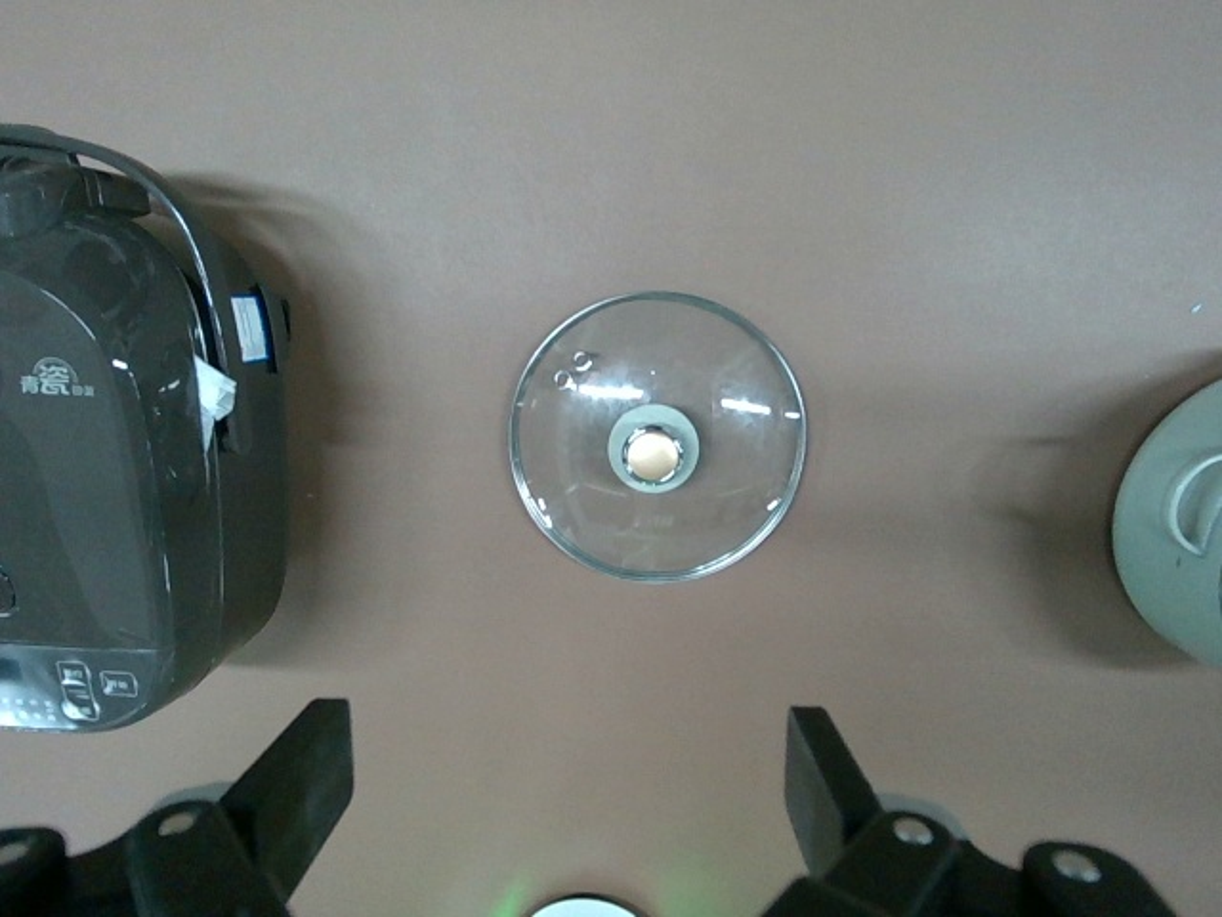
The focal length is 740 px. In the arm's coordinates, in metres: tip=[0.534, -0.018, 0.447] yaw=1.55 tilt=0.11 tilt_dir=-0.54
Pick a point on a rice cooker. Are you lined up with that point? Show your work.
Rice cooker: at (126, 440)
Where the gripper would land: (632, 452)
Gap right in the picture: about -0.288 m
Gap up in the picture: about 0.033 m
Picture right, in the arm's axes = (cos(yaw), sin(yaw)) = (cos(1.55), sin(1.55)) = (0.021, 1.000)
Picture up, in the arm's axes = (-sin(yaw), cos(yaw)) = (-1.000, 0.021)
Move = gap right * picture right + gap up * picture up = -0.288 * (0.021, 1.000) + 0.033 * (-1.000, 0.021) = (-0.039, -0.287) m
Goal = tip + move = (0.534, -0.018) + (-0.039, -0.287) = (0.495, -0.305) m
Distance to move = sqrt((-0.039)^2 + (-0.287)^2) = 0.290 m
Lined up (within 0.02 m)? 0.290 >= 0.02, so no
